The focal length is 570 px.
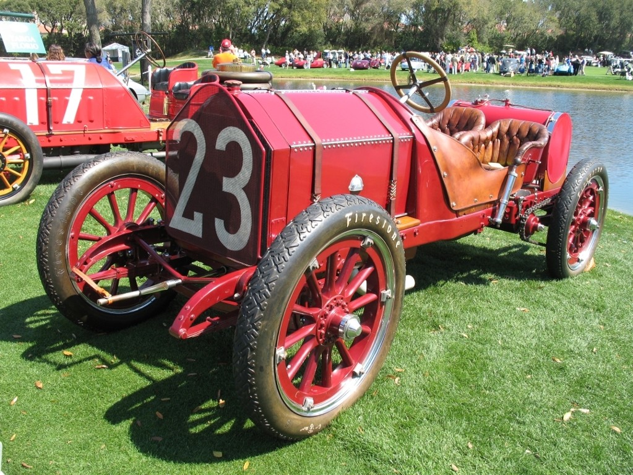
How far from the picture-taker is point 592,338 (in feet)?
13.7

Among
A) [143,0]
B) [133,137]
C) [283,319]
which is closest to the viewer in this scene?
[283,319]

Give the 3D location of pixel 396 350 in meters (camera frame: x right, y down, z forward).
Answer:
(0.54, 0.77, 3.88)

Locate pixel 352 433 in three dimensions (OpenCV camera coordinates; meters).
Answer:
(0.19, 1.04, 3.01)

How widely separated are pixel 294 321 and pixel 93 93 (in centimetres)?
587

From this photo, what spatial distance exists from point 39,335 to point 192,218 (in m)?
1.39

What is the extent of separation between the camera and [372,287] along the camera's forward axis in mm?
3131

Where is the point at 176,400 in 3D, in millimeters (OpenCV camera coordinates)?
(-794, 923, 3223)

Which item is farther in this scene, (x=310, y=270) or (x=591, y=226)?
(x=591, y=226)

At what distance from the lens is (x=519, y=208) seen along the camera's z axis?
4824 mm

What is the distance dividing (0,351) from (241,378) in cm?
205

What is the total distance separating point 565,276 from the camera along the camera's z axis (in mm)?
5164

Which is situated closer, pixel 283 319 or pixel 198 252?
pixel 283 319

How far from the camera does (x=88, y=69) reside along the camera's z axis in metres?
7.71

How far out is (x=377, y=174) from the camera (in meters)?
3.73

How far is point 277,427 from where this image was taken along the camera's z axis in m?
2.63

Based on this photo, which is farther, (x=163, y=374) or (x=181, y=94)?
(x=181, y=94)

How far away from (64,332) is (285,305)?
2.10m

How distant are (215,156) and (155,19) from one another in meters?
68.2

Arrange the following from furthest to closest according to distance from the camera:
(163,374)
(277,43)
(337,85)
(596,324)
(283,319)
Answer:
1. (277,43)
2. (337,85)
3. (596,324)
4. (163,374)
5. (283,319)

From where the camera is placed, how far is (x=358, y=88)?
4.15 m

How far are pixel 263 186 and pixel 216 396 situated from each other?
1240 millimetres

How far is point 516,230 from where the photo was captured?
5.05 meters
